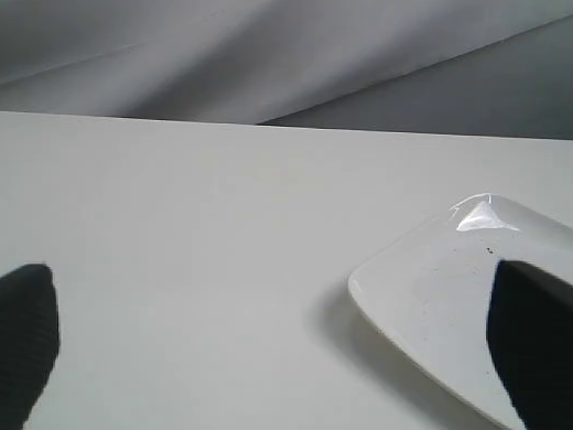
**What's the depth of the plate at pixel (414, 286) in this frame? Round it.**
41 cm

**Tell me how far it is between the spot at (344, 319) and the spot at (302, 277). Round it.**
5 cm

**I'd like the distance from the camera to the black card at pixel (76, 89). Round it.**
can't see any black card

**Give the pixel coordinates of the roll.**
roll not visible

